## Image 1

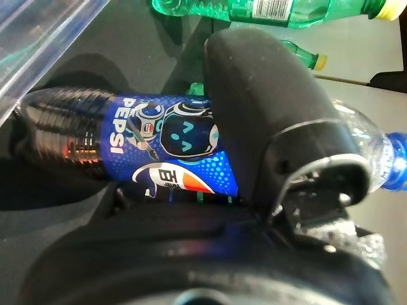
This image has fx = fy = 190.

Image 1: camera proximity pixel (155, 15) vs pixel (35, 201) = Pixel (35, 201).
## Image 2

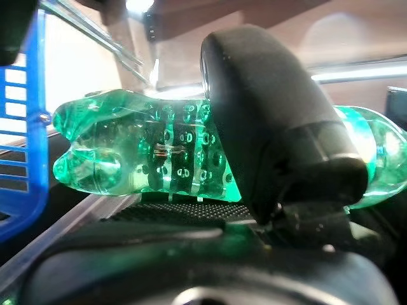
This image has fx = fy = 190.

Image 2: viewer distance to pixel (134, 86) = 101.8 cm.
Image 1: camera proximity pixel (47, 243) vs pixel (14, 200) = Pixel (14, 200).
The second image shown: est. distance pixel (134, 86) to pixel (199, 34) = 47.1 cm.
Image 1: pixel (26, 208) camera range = 14.4 cm.
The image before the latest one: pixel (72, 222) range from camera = 18.8 cm.
